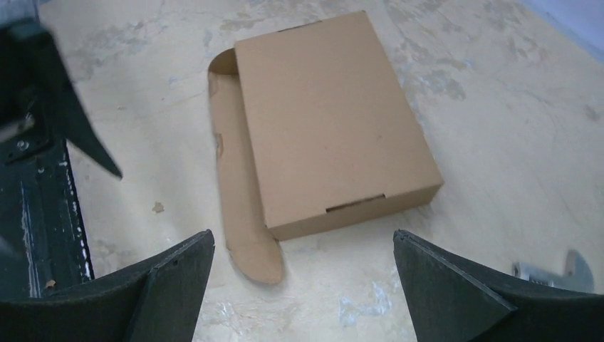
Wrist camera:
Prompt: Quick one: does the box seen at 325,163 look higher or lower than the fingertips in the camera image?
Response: The box seen at 325,163 is higher in the camera image.

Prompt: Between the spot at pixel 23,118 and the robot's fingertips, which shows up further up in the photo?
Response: In the photo, the spot at pixel 23,118 appears further up.

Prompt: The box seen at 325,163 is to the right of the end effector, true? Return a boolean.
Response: True

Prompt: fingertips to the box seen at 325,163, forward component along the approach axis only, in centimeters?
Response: About 14.9 centimeters along the axis.

